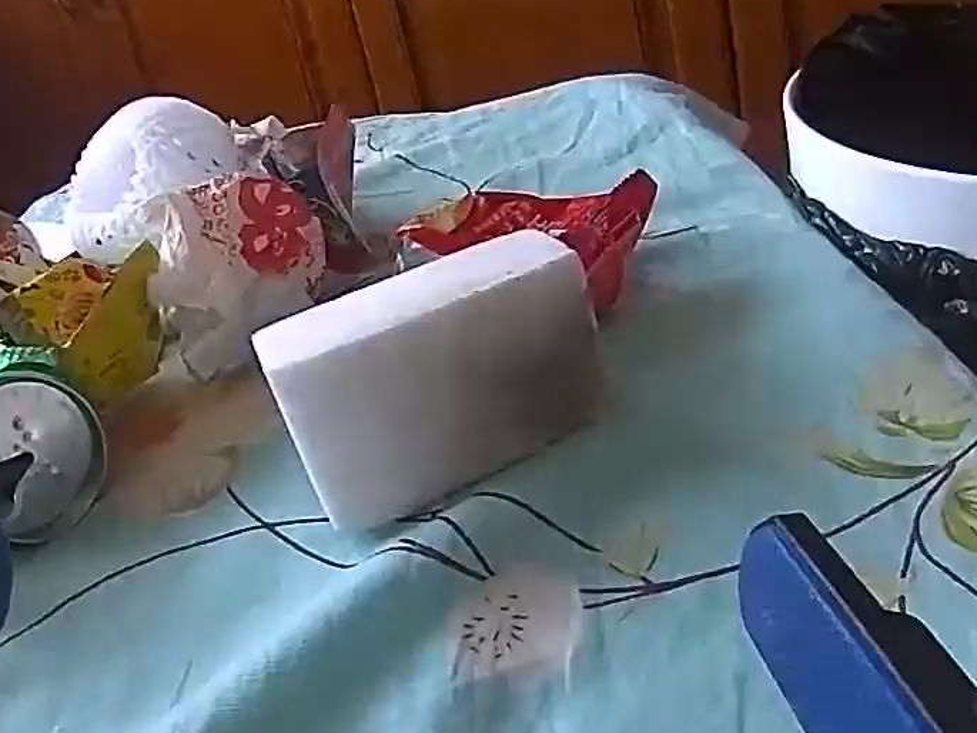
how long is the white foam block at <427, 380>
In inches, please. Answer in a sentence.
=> Physically, the white foam block at <427, 380> is about 3.1in in length.
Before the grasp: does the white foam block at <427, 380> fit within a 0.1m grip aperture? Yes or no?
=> yes
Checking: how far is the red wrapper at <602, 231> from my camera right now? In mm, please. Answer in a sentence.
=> From the viewpoint of this photo, the red wrapper at <602, 231> is 265mm away.
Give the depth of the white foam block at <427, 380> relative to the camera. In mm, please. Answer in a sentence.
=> Relative to the camera, the white foam block at <427, 380> sits at a depth of 200mm.
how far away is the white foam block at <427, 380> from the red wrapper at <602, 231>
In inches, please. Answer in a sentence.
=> The estimated distance from the white foam block at <427, 380> to the red wrapper at <602, 231> is 3.7in.
